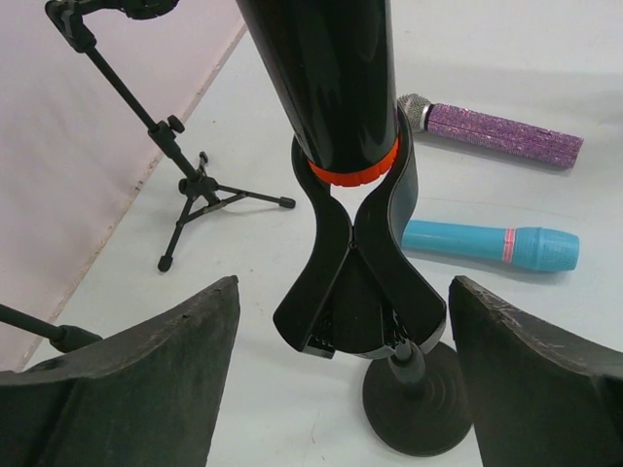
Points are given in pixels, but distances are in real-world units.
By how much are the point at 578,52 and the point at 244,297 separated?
1.878 ft

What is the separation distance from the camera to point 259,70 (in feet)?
2.467

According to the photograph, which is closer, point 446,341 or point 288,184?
point 446,341

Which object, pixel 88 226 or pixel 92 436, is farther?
pixel 88 226

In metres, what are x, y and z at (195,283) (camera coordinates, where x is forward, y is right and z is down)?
(0.552, -0.148, 0.065)

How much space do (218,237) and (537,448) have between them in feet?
1.742

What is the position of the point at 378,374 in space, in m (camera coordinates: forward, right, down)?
(0.412, 0.067, 0.140)

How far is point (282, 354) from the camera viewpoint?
466mm

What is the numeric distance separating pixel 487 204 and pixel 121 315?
481 millimetres

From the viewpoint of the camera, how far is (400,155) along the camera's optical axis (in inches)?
5.59

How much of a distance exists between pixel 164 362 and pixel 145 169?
67.5 centimetres

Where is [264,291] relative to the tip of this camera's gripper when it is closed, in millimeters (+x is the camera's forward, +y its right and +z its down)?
(366, -67, 51)

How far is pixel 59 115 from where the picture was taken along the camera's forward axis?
0.577 m

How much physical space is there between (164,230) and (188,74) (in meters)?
0.306

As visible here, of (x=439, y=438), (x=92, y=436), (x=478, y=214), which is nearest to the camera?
(x=92, y=436)

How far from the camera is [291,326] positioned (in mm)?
132

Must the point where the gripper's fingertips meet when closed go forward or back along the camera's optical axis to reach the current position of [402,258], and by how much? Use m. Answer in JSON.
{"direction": "back", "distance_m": 0.021}

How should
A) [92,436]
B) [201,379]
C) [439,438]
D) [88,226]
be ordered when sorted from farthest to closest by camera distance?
[88,226] → [439,438] → [201,379] → [92,436]

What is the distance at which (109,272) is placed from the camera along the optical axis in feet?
1.983

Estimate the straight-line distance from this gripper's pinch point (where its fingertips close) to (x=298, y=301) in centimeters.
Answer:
2.2

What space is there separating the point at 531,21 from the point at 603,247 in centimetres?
40.1

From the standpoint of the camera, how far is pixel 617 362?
0.229 feet

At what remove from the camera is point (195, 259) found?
1.880 ft

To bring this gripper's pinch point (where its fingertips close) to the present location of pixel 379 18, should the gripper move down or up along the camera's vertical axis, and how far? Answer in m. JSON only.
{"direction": "up", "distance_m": 0.070}

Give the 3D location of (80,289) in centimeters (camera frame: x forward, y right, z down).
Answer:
(60.4, -31.7, 7.8)

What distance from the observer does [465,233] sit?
0.439 metres

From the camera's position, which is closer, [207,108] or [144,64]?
[144,64]
